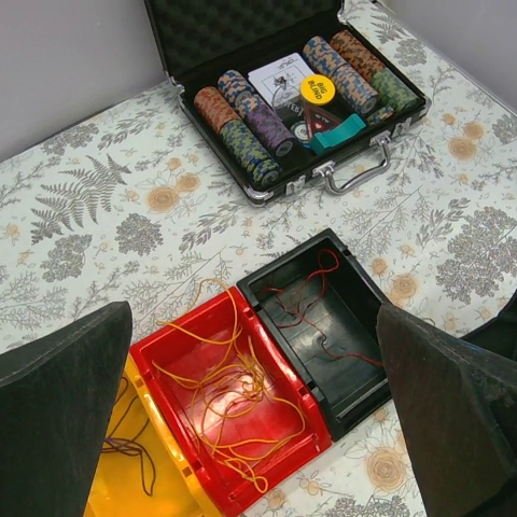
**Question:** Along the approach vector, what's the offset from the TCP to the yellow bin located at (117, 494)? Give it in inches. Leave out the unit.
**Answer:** 0.2

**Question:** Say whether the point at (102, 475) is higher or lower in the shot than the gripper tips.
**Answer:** lower

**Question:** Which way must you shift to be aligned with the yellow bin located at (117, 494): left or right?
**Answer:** left

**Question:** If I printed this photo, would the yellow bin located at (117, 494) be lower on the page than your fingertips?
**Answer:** yes

